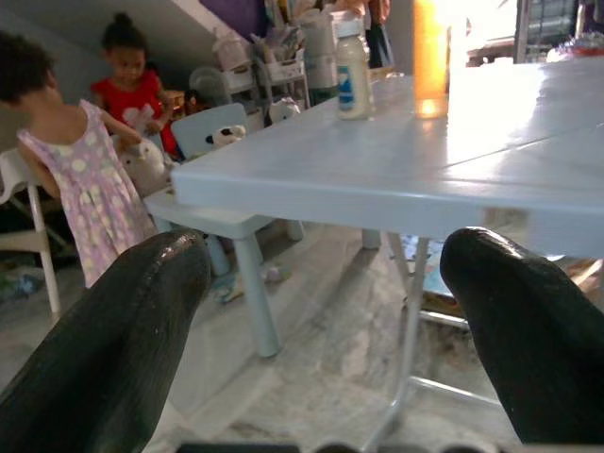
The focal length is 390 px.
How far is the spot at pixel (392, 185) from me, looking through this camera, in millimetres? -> 353 millimeters.
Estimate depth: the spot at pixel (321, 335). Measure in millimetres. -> 1245 millimeters.
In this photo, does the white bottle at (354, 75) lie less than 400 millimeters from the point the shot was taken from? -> No.
